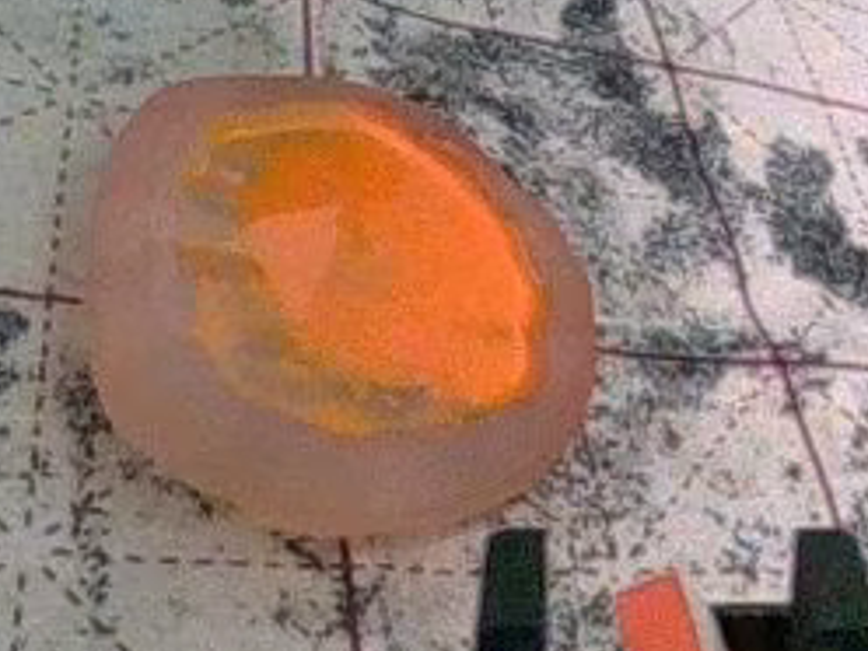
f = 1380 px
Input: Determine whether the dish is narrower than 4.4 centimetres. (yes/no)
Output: no
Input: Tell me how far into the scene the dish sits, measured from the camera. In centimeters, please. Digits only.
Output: 21.6
